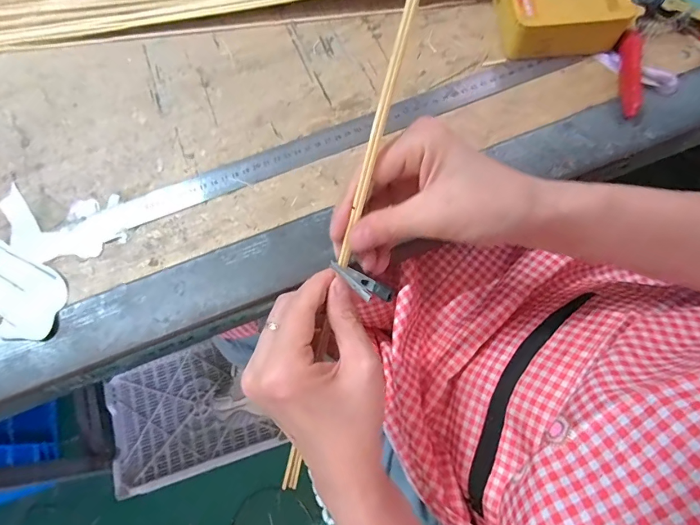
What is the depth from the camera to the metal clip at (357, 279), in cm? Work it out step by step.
Edge pixels: (330, 267), (391, 299)
Physical span across the view: about 4.0 cm
Apparent span = sqrt((391 - 330)^2 + (299 - 267)^2) = 69 px
Focal length: about 410 px
Depth = focal length * physical span / apparent span = 410 * 4.0 / 69 = 23.8 cm
